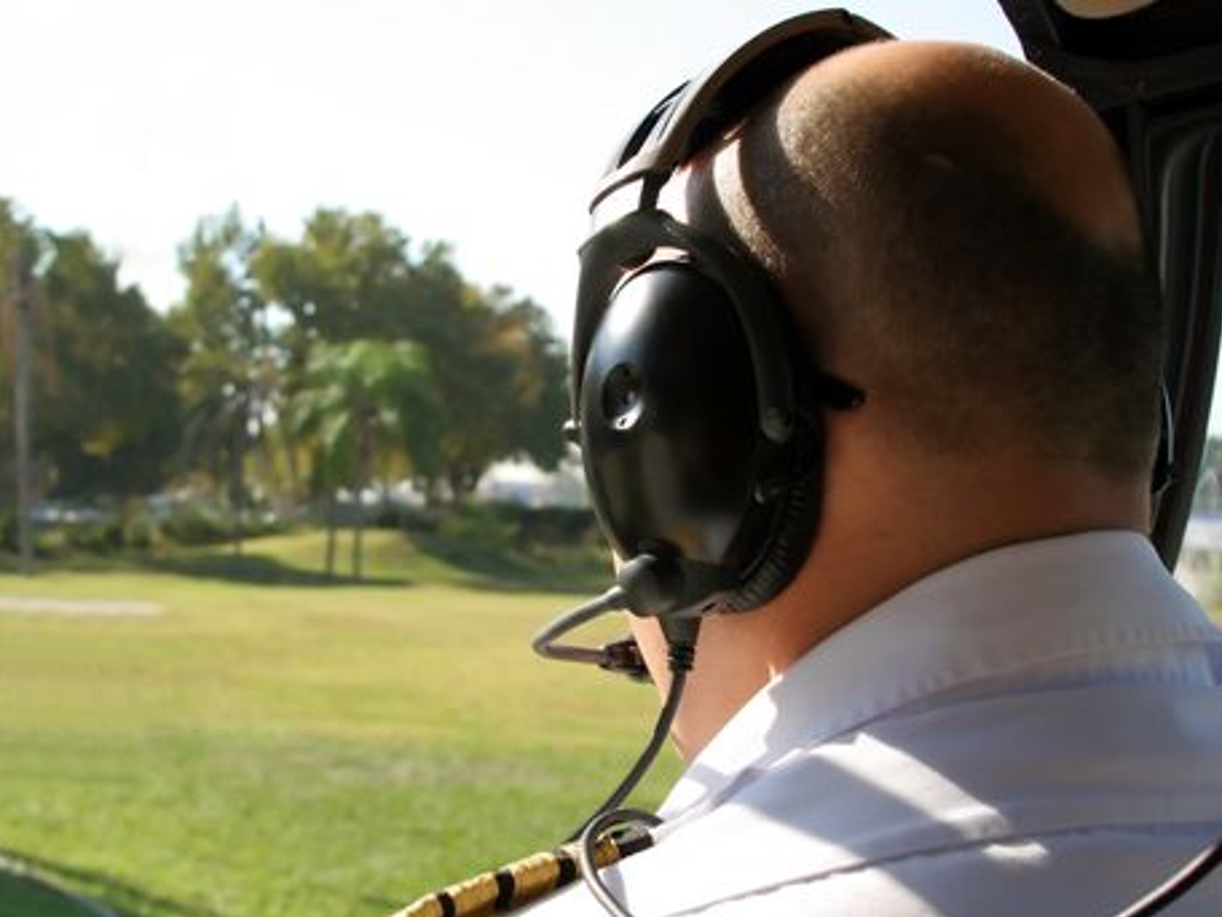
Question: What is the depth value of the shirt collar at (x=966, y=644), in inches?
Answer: 29.4 inches

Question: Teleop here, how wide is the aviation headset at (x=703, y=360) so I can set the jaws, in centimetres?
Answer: 19.1 centimetres

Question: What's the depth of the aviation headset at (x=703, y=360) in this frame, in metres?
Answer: 0.818 metres

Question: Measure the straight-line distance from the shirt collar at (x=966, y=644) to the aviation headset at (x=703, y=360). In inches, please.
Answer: 5.3 inches

